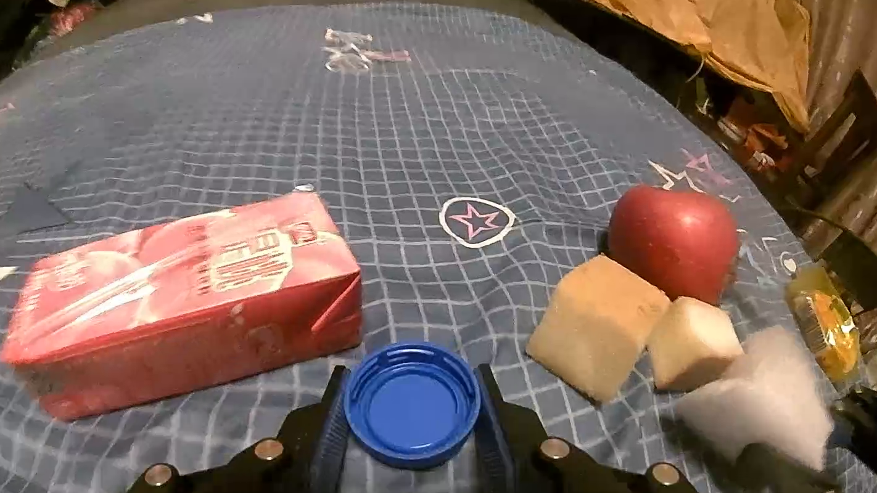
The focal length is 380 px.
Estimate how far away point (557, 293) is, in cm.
12.8
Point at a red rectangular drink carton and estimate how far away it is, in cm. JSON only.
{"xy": [189, 301], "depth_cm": 9.7}
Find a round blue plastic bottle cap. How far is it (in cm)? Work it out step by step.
Position in the image: (412, 403)
Endpoints: (367, 355), (458, 451)
Size in pixels = √((458 − 367)² + (451 − 355)²) = 132 px
Physical size ≈ 4.1 cm
Distance from the camera = focal length × physical size / size in pixels = 380 × 4.1 / 132 = 11.8 cm
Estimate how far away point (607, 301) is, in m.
0.122
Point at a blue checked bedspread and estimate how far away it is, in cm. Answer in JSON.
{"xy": [287, 128], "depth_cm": 22.9}
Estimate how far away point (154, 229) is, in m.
0.114
